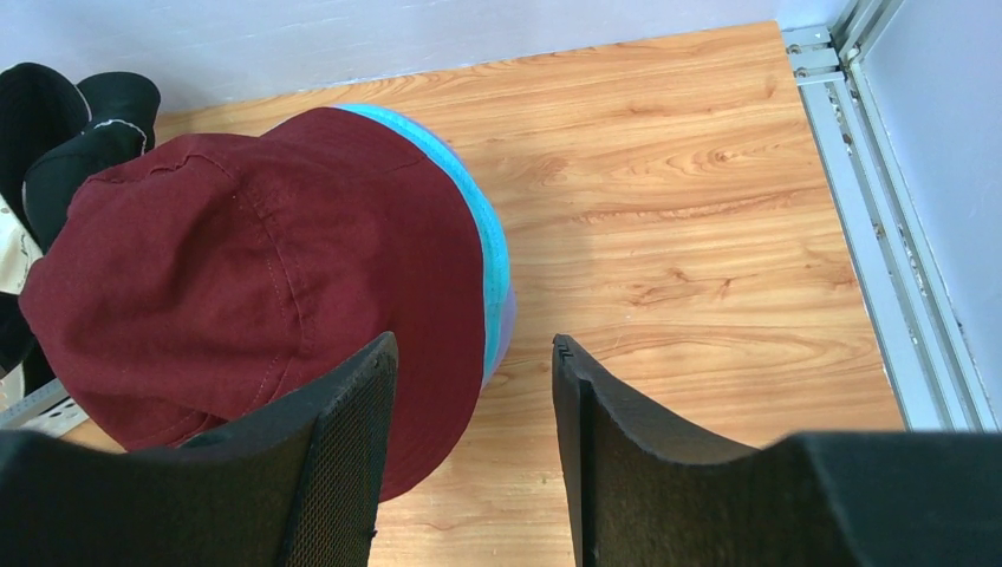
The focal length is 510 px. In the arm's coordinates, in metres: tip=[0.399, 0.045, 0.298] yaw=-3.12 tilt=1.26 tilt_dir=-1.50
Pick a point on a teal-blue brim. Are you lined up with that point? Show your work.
Teal-blue brim: pixel (490, 265)
Spot straight below the gripper: (542, 437)
Error right in the picture ≈ -0.018 m
Error up in the picture ≈ 0.085 m
Picture right, in the arm's axes = (cos(yaw), sin(yaw)) = (cos(-3.12), sin(-3.12)) = (-1.000, -0.022)
Picture up, in the arm's axes = (-sin(yaw), cos(yaw)) = (0.022, -1.000)
Move = error right × picture right + error up × picture up = -0.018 × (-1.000, -0.022) + 0.085 × (0.022, -1.000) = (0.020, -0.085) m
Goal = tip + move = (0.399, 0.045) + (0.020, -0.085) = (0.419, -0.040) m
Length of the move = √(0.020² + (-0.085)²) = 0.087 m
Lined up (within 0.02 m)? 0.087 ≥ 0.02, so no
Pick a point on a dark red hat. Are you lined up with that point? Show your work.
Dark red hat: pixel (247, 273)
Spot straight below the gripper: (542, 437)
Error right in the picture ≈ -0.101 m
Error up in the picture ≈ 0.041 m
Picture right, in the arm's axes = (cos(yaw), sin(yaw)) = (cos(-3.12), sin(-3.12)) = (-1.000, -0.022)
Picture up, in the arm's axes = (-sin(yaw), cos(yaw)) = (0.022, -1.000)
Move = error right × picture right + error up × picture up = -0.101 × (-1.000, -0.022) + 0.041 × (0.022, -1.000) = (0.102, -0.039) m
Goal = tip + move = (0.399, 0.045) + (0.102, -0.039) = (0.501, 0.006) m
Length of the move = √(0.102² + (-0.039)²) = 0.109 m
Lined up (within 0.02 m)? 0.109 ≥ 0.02, so no
